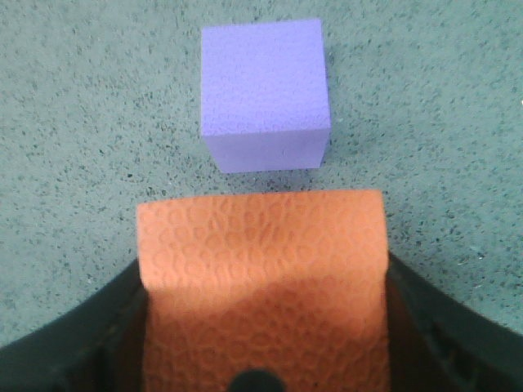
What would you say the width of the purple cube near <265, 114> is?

about 2.3 in

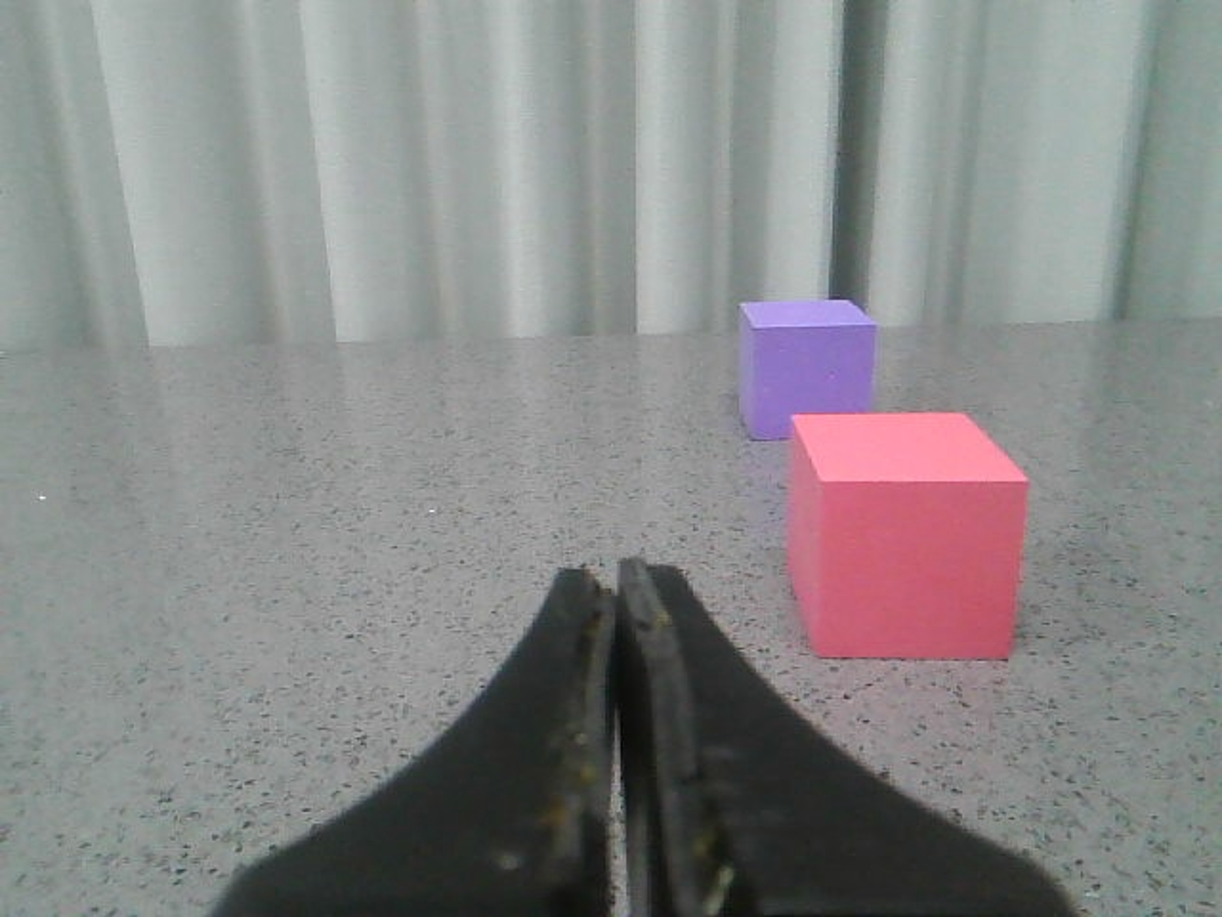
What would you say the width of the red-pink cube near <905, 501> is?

about 3.0 in

